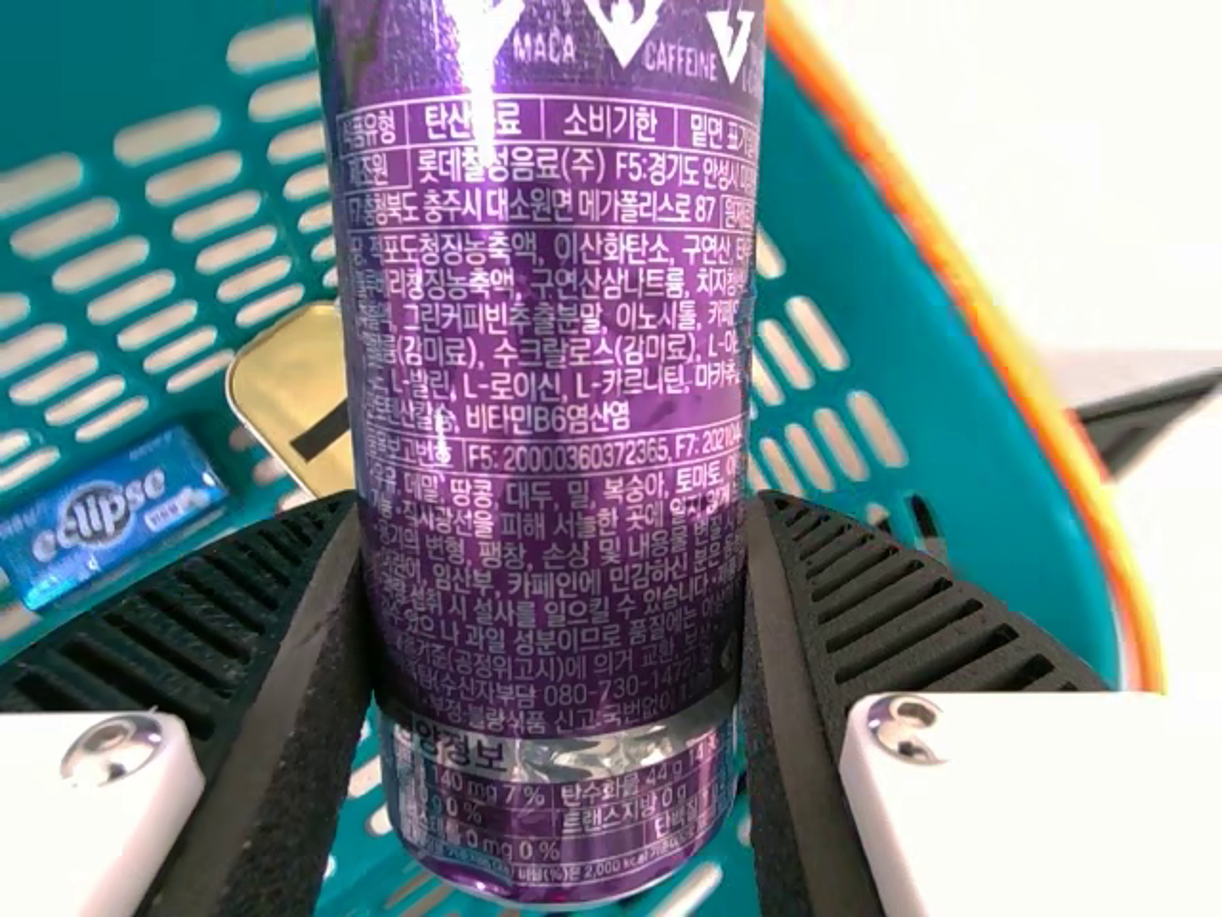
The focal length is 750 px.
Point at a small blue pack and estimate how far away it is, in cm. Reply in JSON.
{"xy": [90, 524], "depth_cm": 27.1}
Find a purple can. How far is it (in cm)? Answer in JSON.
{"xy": [545, 161], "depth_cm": 8.0}
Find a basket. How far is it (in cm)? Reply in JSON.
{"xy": [167, 211], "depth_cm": 20.5}
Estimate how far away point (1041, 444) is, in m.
0.18
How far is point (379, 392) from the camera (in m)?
0.09
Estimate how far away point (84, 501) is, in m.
0.27
